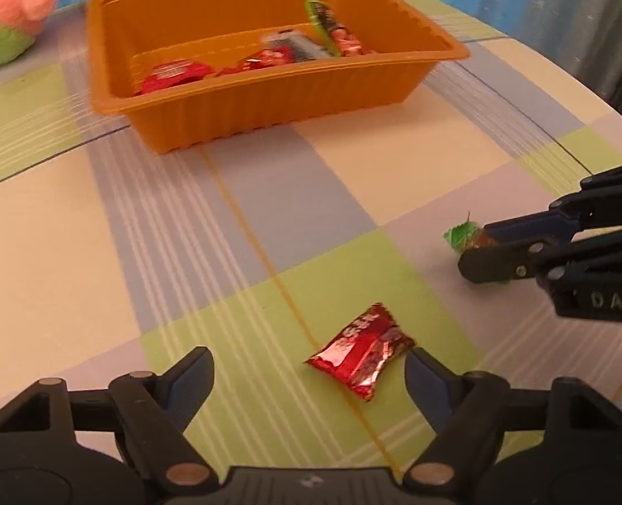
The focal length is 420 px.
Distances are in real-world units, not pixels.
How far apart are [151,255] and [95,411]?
14.9cm

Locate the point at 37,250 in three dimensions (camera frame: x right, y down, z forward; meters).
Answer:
(-0.167, -0.001, 0.217)

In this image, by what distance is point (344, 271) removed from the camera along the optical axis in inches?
8.92

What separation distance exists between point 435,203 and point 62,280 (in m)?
0.23

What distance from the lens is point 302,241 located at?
0.778 ft

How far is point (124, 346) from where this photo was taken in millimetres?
189

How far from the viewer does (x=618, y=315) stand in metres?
0.12

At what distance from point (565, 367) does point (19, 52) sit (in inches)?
23.36

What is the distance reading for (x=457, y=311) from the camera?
21.6cm

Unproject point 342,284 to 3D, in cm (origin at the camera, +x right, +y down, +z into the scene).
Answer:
(1.7, 1.7, 22.2)

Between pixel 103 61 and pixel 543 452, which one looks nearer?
pixel 543 452

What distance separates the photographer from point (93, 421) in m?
0.08

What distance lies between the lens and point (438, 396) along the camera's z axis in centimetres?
10.6

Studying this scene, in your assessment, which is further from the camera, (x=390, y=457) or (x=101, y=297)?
(x=101, y=297)

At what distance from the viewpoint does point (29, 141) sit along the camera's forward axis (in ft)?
0.91

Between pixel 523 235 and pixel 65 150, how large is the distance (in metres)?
0.31

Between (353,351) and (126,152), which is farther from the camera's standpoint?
(126,152)

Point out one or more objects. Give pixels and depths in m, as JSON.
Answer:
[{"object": "red foil candy", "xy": [359, 353], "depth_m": 0.183}]
